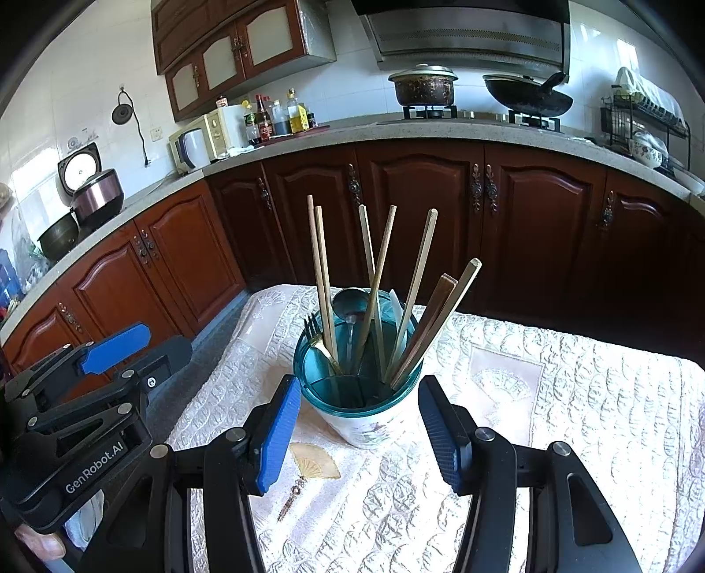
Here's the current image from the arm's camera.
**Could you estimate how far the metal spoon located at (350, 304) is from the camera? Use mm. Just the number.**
266

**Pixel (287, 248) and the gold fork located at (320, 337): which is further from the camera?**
pixel (287, 248)

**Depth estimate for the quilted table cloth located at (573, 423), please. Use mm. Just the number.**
232

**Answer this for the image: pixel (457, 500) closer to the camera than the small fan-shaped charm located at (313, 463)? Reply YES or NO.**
YES.

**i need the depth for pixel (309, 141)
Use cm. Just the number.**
76

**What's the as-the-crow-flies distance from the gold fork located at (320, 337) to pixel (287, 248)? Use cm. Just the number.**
96

